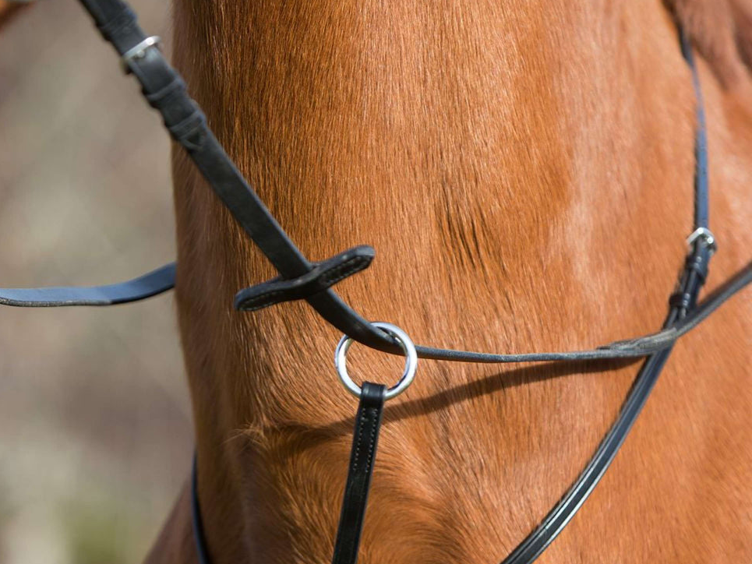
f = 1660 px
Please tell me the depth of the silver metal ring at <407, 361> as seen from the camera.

Approximately 91.3 cm

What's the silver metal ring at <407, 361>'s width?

Approximately 4.5 cm

